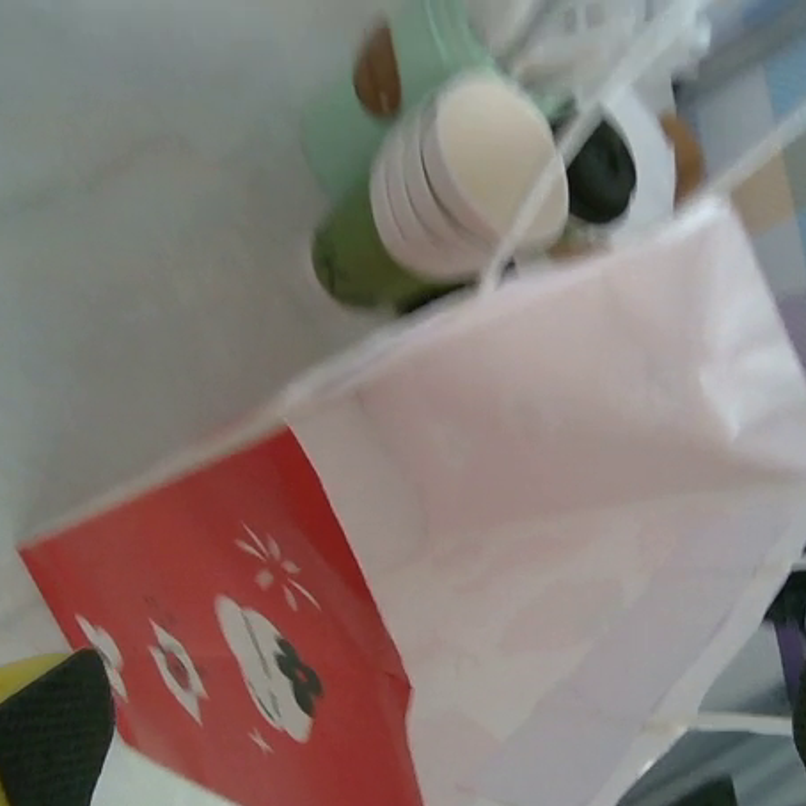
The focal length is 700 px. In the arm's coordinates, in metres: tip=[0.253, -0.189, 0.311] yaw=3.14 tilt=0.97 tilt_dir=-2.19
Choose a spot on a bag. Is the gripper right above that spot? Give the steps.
Bag: at (306, 613)
Going straight down, the gripper lands at: (26, 652)
Gap right in the image ≈ 0.012 m
Gap up in the image ≈ 0.012 m
Image right, in the arm's axes = (cos(yaw), sin(yaw)) = (cos(3.14), sin(3.14)) = (-1.000, 0.002)
Image up, in the arm's axes = (-sin(yaw), cos(yaw)) = (-0.002, -1.000)
Move = gap right × image right + gap up × image up = 0.012 × (-1.000, 0.002) + 0.012 × (-0.002, -1.000) = (-0.012, -0.012) m
New position = tip + move = (0.253, -0.189) + (-0.012, -0.012) = (0.241, -0.201) m
Distance to move = √((-0.012)² + (-0.012)²) = 0.017 m
Lined up (within 0.02 m)? 0.017 < 0.02, so yes
